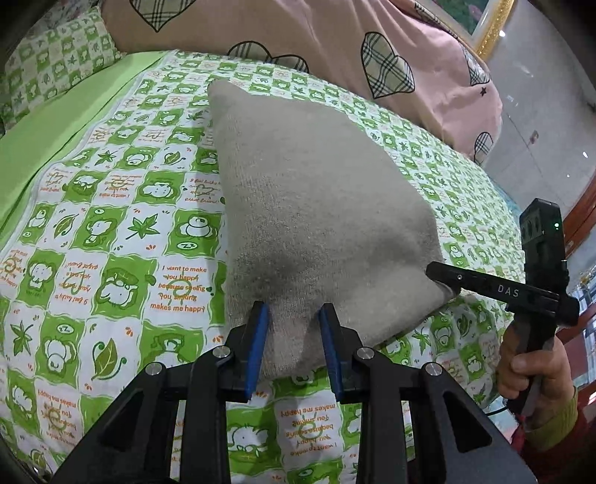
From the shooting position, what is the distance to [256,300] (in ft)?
0.388

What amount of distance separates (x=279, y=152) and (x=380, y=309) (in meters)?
0.136

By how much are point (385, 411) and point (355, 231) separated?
0.397ft

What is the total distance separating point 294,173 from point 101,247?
152mm

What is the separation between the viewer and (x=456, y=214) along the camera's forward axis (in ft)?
1.107

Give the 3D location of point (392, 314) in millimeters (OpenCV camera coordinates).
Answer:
(71, 46, 149)

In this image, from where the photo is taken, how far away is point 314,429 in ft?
0.349

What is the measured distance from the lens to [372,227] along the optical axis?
6.43 inches

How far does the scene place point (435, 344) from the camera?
0.177 metres

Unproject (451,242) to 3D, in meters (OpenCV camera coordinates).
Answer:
(0.228, -0.010, 0.276)

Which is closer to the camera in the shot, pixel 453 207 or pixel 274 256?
pixel 274 256

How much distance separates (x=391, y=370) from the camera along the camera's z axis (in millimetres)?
66

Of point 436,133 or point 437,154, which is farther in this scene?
point 436,133

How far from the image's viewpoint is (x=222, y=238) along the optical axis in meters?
0.166

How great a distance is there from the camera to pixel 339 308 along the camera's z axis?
0.136 metres

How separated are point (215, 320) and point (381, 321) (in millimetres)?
108

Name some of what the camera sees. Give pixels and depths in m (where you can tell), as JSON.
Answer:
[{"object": "shiny floor", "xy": [539, 123]}, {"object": "beige fleecy garment", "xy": [317, 208], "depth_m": 0.148}, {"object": "green-and-white patterned bedspread", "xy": [111, 231], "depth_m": 0.132}]

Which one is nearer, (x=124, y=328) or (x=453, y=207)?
(x=124, y=328)
